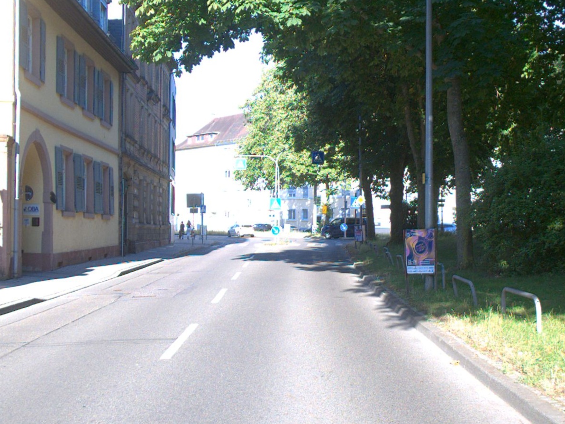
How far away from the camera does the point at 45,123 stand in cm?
2333

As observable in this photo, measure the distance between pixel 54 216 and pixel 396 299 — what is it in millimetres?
13541

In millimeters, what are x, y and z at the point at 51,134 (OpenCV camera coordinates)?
(-7117, -2263, 23918)

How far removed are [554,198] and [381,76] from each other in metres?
15.8

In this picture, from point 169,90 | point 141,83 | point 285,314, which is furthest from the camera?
point 169,90

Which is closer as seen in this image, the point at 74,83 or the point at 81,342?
the point at 81,342

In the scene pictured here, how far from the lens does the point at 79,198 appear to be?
87.3 ft

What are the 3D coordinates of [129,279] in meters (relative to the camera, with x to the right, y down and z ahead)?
(-4.16, 1.74, 20.88)

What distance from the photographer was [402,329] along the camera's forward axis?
10967 mm

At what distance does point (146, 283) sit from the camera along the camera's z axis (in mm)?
19145

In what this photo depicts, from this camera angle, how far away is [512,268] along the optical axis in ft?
56.0

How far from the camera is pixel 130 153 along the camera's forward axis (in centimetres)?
3442

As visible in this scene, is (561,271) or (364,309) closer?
(364,309)

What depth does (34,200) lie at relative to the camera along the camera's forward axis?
23.8 metres

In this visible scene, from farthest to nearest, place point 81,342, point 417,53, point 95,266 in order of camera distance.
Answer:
point 95,266, point 417,53, point 81,342

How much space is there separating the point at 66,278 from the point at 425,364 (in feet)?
47.8

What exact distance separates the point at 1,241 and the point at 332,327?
11716 millimetres

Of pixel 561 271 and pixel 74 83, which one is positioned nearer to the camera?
pixel 561 271

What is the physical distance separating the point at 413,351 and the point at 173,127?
48106 millimetres

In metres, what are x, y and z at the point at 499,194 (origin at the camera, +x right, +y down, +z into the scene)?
(4.85, -0.38, 16.93)

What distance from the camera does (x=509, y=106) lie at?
2879cm

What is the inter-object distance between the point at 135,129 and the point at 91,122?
8.57m

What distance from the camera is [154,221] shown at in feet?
145
